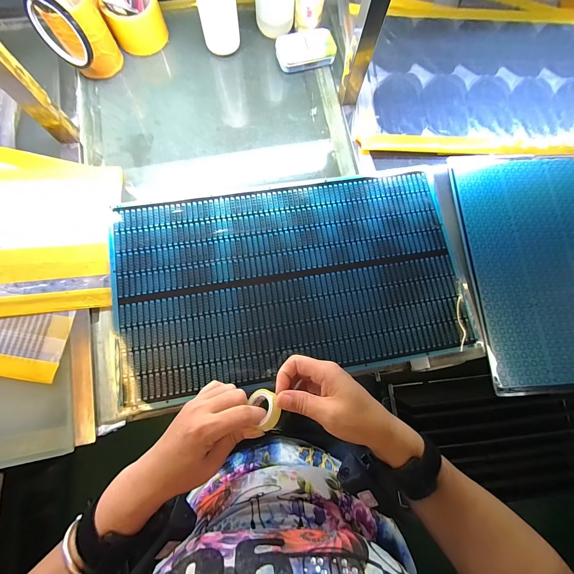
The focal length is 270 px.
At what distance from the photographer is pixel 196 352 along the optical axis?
0.405 meters

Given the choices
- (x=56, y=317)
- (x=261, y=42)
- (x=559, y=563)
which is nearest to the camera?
(x=559, y=563)

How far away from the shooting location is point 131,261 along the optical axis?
0.423 meters

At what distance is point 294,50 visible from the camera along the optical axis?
19.65 inches

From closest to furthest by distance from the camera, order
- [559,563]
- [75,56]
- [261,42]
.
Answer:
[559,563]
[75,56]
[261,42]

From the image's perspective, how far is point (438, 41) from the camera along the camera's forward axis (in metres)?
0.531

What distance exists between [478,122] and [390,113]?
0.544ft

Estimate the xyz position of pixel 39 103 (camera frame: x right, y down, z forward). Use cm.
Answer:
(-35.5, -26.3, 38.4)

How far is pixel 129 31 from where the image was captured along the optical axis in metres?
0.471

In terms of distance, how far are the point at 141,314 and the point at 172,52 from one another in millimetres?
501

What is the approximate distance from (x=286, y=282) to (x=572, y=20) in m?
0.785

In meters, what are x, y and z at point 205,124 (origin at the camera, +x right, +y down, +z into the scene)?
(-0.148, -0.294, 0.485)

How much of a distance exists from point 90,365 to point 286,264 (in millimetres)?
328

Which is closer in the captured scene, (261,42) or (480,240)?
(480,240)

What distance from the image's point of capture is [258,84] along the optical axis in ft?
1.662

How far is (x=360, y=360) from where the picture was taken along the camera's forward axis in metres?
0.415

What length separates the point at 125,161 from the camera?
462mm

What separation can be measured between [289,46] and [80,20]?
333 millimetres

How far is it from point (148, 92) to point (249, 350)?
1.662ft

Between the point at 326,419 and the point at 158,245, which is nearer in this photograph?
the point at 326,419

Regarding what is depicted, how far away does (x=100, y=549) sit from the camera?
230 mm

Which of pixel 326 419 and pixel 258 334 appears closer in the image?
pixel 326 419

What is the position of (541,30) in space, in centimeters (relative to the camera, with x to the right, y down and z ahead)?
(51.4, -51.9, 54.1)
